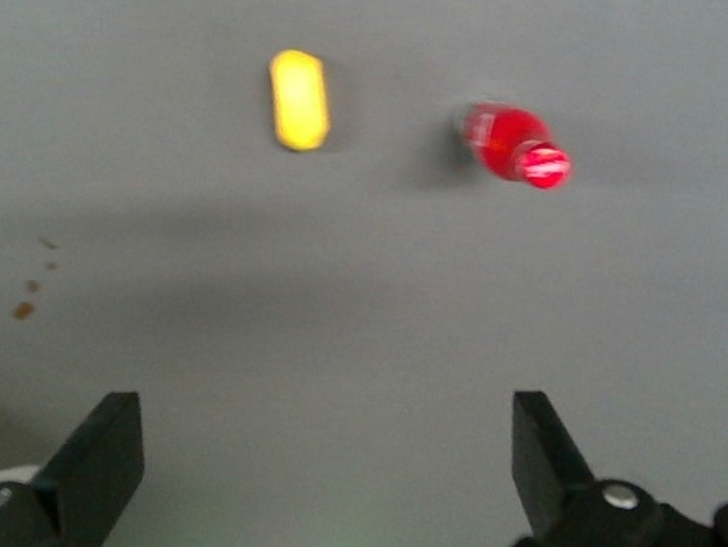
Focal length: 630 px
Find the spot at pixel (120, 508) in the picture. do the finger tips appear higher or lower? Higher
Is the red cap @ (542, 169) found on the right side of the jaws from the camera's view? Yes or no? Yes
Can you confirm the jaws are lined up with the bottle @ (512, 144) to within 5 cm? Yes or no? No
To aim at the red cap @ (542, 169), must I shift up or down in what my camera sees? up
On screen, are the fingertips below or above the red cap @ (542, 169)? Below
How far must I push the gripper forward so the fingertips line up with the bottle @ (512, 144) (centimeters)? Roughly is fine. 27
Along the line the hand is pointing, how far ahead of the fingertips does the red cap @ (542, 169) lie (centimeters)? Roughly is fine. 23
